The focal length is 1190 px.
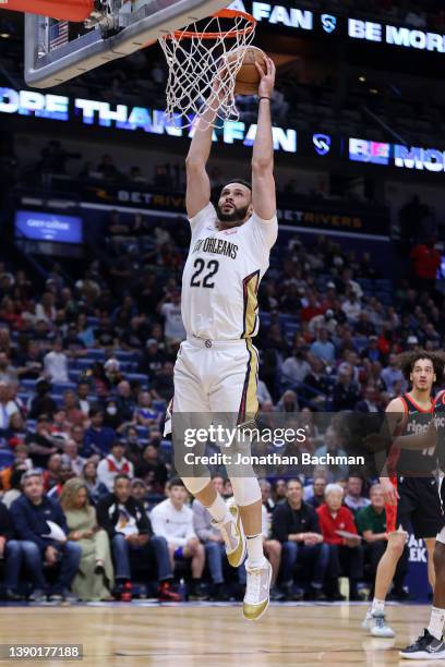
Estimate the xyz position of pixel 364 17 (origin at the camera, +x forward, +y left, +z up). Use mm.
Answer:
(22922, -2736, 6069)

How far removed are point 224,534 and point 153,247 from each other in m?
15.6

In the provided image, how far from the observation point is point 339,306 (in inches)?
892

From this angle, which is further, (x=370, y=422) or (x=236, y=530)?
(x=370, y=422)

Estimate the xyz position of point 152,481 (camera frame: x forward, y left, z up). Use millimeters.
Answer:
(14656, 865, -1816)

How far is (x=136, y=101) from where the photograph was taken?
20.8 metres

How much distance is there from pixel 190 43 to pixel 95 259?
1406cm

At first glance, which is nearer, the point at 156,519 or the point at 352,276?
the point at 156,519

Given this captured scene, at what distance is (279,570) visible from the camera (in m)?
13.4

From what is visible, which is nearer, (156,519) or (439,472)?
(439,472)

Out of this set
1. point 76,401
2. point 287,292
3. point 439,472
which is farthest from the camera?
point 287,292

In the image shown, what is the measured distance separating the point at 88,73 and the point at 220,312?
14860 millimetres

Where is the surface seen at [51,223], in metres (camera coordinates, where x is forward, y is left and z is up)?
(22.89, 3.28, 2.10)

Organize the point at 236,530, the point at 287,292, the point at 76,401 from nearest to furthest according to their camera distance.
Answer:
the point at 236,530 → the point at 76,401 → the point at 287,292

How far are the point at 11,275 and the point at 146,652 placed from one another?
42.7 ft

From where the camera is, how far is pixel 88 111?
20594 mm

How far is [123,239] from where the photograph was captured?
2273 cm

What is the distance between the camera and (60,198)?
917 inches

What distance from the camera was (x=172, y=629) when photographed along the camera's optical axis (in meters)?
9.41

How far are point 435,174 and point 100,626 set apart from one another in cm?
1928

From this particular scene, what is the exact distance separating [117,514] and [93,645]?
499cm

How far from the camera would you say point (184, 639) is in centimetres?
865

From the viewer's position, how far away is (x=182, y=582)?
43.2ft
